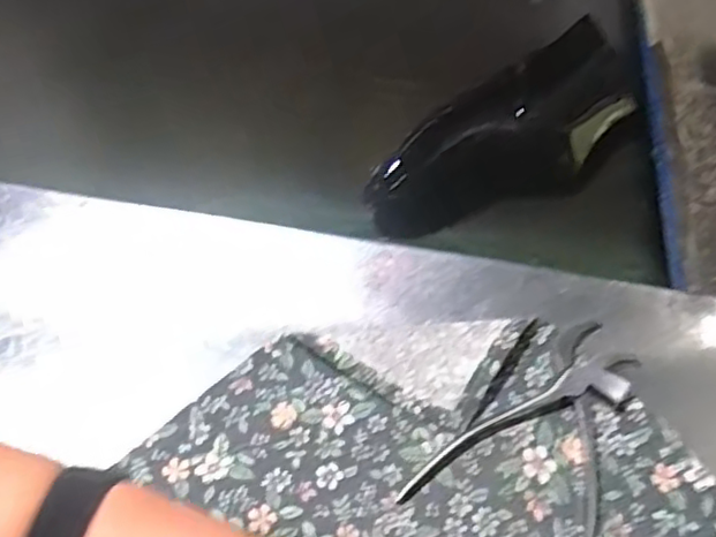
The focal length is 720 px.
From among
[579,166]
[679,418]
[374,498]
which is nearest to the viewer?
[374,498]

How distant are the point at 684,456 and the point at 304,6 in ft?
2.006

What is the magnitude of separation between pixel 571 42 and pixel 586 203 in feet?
0.452

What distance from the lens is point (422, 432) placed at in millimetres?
481

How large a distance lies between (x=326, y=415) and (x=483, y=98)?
11.18 inches

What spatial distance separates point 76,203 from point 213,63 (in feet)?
1.517

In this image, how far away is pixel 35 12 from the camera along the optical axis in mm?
959

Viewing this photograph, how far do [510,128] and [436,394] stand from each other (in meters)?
0.233

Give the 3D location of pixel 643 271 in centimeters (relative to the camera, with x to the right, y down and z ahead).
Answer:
(22.7, 0.2, 58.8)

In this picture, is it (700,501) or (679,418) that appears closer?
(700,501)

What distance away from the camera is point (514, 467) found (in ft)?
1.558

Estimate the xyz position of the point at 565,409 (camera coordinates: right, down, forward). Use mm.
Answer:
(139, 95, 498)

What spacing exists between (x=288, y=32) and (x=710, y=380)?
0.596 m

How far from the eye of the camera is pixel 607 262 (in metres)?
0.589

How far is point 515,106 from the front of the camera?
59.3 centimetres

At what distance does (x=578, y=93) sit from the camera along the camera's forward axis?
0.614 meters

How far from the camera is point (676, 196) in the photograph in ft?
2.060

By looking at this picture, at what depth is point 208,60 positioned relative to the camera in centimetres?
95.7

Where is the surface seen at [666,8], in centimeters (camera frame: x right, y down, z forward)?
(32.8, -27.7, 78.2)

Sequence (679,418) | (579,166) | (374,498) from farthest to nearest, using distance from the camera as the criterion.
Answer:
(579,166) > (679,418) > (374,498)

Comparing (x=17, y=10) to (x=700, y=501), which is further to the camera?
(x=17, y=10)

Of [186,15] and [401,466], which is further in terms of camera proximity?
[186,15]

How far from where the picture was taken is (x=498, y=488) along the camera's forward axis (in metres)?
0.466
